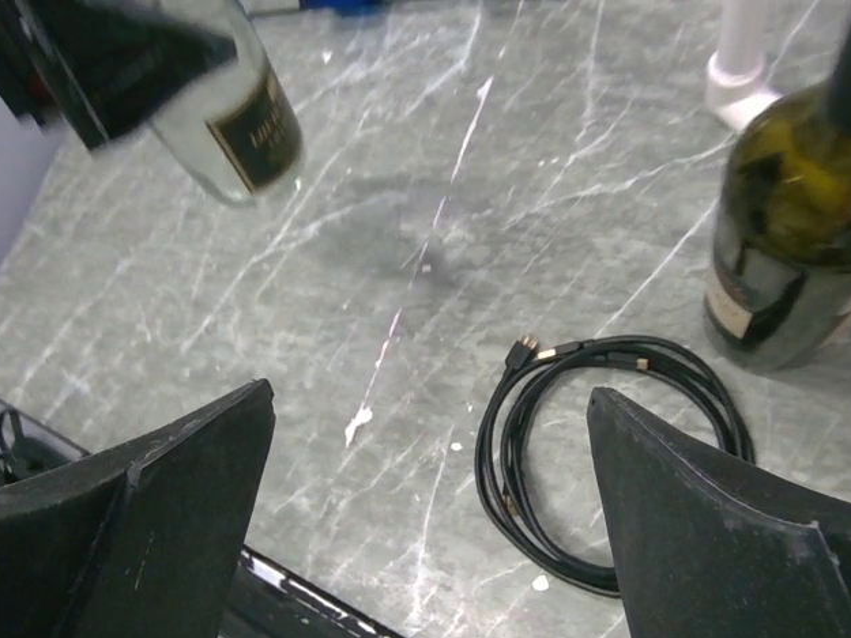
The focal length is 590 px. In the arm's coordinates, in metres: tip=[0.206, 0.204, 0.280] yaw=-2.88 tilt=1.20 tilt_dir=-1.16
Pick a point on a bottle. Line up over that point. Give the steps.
Bottle: at (842, 166)
Spot straight below the gripper: (594, 466)
Error right in the image ≈ 0.115 m
Error up in the image ≈ 0.075 m
Image right, in the arm's axes = (cos(yaw), sin(yaw)) = (cos(-2.88), sin(-2.88)) = (-0.966, -0.259)
Image up, in the arm's axes = (-sin(yaw), cos(yaw)) = (0.259, -0.966)
Move = error right * image right + error up * image up = 0.115 * (-0.966, -0.259) + 0.075 * (0.259, -0.966) = (-0.092, -0.102) m
Goal = tip + move = (0.206, 0.204) + (-0.092, -0.102) = (0.114, 0.102) m
Distance to move = sqrt((-0.092)^2 + (-0.102)^2) = 0.137 m
Lined up before moving (within 0.02 m)? 0.137 >= 0.02, so no
